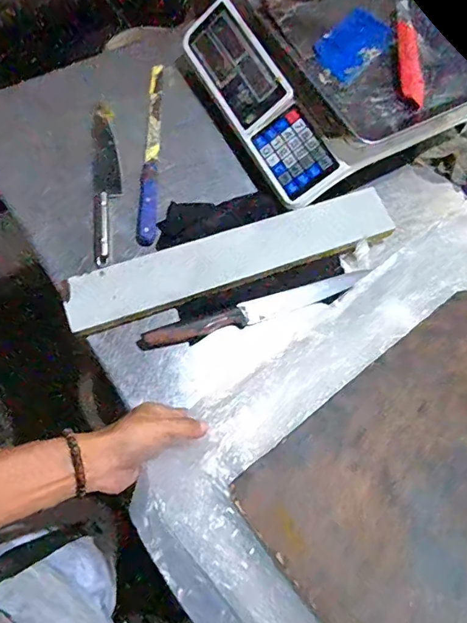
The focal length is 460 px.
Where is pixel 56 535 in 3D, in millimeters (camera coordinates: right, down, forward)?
(-213, 270, 556)

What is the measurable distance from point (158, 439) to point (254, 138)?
44.5 centimetres

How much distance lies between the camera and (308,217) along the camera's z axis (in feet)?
2.078

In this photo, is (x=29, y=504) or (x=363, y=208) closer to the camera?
(x=29, y=504)

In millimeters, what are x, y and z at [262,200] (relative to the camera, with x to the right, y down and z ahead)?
(41, -159, 666)

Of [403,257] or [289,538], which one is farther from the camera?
[403,257]

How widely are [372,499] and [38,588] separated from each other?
0.355 m

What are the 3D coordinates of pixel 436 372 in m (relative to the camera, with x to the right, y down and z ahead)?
(0.251, 0.075, 0.572)

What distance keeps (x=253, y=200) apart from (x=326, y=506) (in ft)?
1.356

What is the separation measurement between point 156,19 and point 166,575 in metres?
1.232

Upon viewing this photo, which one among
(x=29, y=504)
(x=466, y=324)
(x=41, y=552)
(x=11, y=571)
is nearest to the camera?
(x=29, y=504)

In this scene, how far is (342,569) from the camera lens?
0.478m

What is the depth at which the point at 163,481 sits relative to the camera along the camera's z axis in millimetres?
480

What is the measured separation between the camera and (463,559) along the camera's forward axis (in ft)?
1.606

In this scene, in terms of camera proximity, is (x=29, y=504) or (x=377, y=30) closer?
(x=29, y=504)

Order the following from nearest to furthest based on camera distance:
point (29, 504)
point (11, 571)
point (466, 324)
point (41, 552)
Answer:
1. point (29, 504)
2. point (11, 571)
3. point (41, 552)
4. point (466, 324)

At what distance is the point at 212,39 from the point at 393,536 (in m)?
0.694

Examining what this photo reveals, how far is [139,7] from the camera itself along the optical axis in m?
1.120

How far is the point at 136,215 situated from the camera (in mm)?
634

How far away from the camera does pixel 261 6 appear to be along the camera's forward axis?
669 mm

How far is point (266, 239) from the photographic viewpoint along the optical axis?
61.8cm

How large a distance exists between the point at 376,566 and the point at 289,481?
120 mm

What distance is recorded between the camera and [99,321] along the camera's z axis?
562 mm
